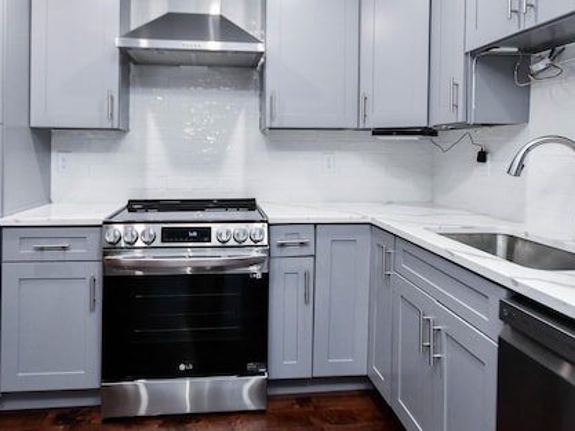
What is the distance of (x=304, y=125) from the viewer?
2.80m

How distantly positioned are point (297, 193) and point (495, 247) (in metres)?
1.32

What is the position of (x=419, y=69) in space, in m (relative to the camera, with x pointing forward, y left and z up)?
(2.64, -0.68, 0.76)

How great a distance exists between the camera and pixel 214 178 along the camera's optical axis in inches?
121

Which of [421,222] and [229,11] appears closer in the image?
[421,222]

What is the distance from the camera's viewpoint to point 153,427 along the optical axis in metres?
2.26

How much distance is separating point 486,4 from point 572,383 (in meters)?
1.58

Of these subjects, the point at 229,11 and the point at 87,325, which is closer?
the point at 87,325

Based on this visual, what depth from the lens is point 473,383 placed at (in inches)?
59.8

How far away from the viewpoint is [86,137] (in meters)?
2.92

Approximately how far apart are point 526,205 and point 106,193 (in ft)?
7.40

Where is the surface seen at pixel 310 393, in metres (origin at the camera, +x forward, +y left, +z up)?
(2.64, -0.12, -0.93)

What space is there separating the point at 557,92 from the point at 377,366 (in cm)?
146

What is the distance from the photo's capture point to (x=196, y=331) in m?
2.36

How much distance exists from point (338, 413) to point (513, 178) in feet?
4.61

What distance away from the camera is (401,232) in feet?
6.96

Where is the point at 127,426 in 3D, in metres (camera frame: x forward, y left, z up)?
(2.27, 0.74, -0.97)

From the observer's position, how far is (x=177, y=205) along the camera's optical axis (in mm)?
2870

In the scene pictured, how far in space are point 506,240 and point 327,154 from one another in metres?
1.32

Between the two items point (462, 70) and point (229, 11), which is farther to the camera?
point (229, 11)

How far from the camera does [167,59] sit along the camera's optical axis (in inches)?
112
